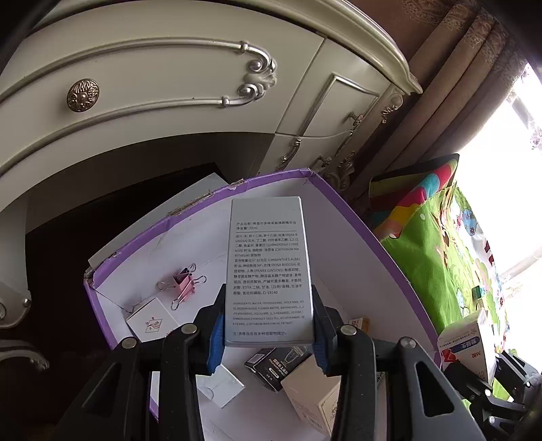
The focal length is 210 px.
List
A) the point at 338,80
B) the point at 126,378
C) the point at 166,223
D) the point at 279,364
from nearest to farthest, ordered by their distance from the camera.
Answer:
the point at 126,378 < the point at 166,223 < the point at 279,364 < the point at 338,80

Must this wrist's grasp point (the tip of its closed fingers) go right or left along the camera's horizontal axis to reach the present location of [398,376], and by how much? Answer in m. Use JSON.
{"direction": "right", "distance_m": 0.048}

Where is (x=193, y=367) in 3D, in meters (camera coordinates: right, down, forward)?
(-0.027, 0.049, 0.063)

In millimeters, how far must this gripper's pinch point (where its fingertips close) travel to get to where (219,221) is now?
93

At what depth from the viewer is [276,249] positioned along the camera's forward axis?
0.107 metres

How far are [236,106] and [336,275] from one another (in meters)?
0.243

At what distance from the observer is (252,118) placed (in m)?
0.219

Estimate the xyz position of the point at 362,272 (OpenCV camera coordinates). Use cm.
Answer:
(11.6, 4.6, 23.3)

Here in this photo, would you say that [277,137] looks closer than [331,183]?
Yes

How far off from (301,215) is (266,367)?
0.497 feet

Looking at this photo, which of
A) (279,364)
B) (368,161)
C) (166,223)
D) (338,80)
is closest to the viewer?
(166,223)

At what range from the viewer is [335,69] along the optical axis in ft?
0.609

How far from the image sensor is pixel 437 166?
0.315 meters

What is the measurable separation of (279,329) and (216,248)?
164 millimetres

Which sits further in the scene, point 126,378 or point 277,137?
point 277,137

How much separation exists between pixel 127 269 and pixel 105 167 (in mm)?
671

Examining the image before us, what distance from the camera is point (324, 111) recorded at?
0.815 feet

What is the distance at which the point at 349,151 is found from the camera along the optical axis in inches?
18.90

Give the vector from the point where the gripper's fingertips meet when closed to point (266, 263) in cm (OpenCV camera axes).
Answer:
(0.0, -2.1, -2.8)

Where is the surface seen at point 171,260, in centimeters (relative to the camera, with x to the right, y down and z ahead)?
(-9.0, 2.5, 18.3)

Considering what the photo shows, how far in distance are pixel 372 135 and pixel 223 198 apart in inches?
19.22

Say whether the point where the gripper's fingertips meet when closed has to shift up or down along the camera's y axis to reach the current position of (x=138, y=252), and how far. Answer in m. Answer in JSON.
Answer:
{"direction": "up", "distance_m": 0.022}

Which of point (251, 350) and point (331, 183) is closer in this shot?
point (251, 350)

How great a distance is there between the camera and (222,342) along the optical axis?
0.084 metres

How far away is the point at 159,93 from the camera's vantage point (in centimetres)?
13.5

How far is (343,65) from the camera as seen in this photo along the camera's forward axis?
182mm
